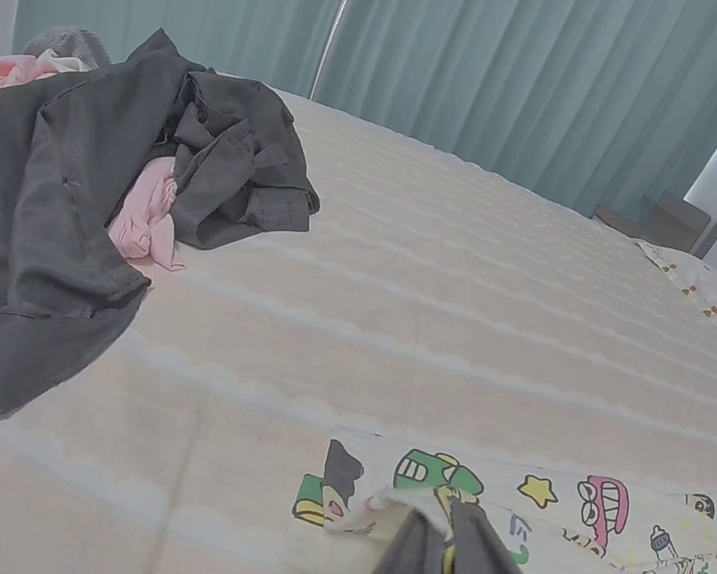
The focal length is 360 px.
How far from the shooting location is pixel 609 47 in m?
1.033

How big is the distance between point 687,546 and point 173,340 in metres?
0.351

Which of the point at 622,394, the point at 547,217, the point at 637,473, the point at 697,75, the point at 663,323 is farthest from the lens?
the point at 697,75

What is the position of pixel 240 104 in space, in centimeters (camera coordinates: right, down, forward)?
(-12.0, -17.7, 34.4)

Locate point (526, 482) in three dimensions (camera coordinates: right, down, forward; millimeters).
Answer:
(84, 102, 159)

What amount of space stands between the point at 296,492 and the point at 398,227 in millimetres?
346

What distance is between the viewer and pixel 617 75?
1.082 meters

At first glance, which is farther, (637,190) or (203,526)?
(637,190)

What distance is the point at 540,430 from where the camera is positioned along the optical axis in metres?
0.223

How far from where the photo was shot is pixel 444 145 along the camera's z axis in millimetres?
1347

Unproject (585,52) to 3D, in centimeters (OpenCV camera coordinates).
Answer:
(79.5, -91.6, 107.0)

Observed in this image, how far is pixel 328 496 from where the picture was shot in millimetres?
149

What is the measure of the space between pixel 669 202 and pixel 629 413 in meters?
1.577

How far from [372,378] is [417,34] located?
4.419ft

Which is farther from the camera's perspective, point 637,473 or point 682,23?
point 682,23

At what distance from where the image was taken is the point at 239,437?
17.5cm

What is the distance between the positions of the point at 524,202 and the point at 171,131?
0.825 meters

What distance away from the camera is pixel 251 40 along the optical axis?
4.037 ft

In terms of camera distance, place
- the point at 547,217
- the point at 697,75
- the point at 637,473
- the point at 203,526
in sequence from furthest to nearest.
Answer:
the point at 697,75 > the point at 547,217 > the point at 637,473 > the point at 203,526

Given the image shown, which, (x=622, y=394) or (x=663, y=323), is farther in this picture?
(x=663, y=323)

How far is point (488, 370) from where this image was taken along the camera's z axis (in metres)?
0.267

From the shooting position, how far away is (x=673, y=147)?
1182 mm

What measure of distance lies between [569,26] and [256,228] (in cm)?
141.4
